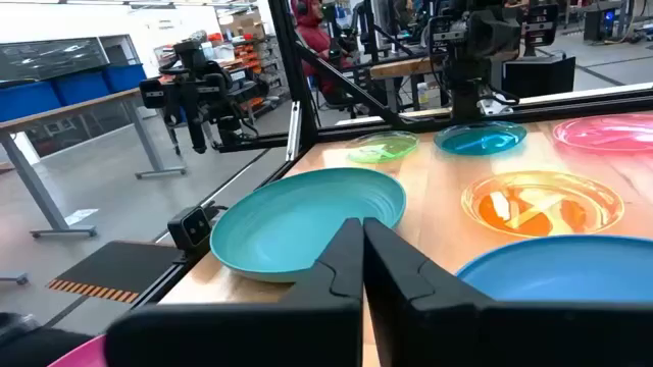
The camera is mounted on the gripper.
What's the distance from my viewpoint to the spot at (x=223, y=39)? Roughly is fine. Answer in a sentence. The distance between the lens and the spot at (x=223, y=39) is 4.3 m.
Does the spot at (x=535, y=182) appear closer to the camera than the spot at (x=23, y=139) in this picture? True or false? true
I want to know how far the spot at (x=149, y=192) is from the camera. Roughly is fine. Answer in a sentence. From the viewpoint of this photo, the spot at (x=149, y=192) is 3.0 m away.
